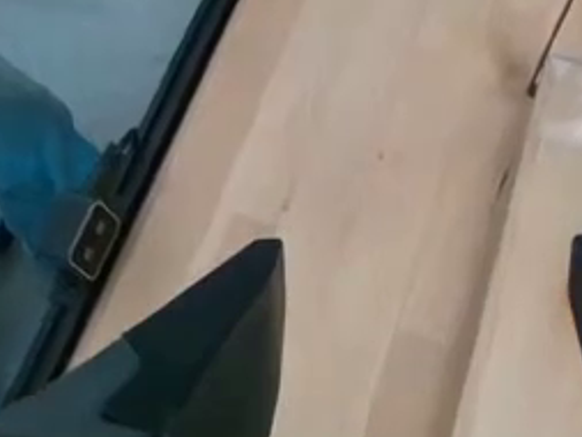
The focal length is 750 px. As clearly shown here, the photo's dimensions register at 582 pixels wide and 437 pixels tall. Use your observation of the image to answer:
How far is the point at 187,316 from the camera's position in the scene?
3.20 inches

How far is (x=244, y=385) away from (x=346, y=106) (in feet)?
1.549

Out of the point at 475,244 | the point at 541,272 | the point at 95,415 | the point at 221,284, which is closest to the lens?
the point at 95,415

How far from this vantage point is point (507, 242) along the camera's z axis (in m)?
0.457

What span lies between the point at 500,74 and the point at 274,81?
0.170 metres

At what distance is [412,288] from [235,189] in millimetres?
141

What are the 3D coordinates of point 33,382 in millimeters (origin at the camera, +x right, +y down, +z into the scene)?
(-160, 102, 498)

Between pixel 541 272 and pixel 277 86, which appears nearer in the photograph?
pixel 541 272

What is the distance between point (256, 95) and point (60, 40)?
43.78 inches

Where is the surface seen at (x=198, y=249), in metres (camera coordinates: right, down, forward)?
(-0.061, 0.020, 0.520)

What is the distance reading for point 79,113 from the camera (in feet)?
4.850

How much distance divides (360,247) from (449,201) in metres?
0.071

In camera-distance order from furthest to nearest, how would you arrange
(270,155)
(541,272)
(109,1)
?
(109,1) > (270,155) > (541,272)

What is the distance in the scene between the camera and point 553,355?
1.415 feet

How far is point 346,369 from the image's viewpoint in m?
0.483

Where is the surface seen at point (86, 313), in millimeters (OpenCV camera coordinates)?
(-133, 61, 513)

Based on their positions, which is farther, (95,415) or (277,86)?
(277,86)

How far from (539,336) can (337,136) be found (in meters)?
0.200

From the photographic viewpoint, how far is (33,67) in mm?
1525

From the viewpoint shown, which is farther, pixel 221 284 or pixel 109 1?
pixel 109 1

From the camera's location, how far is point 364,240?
51.0 cm

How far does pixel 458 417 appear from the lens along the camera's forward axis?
425 millimetres

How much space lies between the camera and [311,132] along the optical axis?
0.541 metres
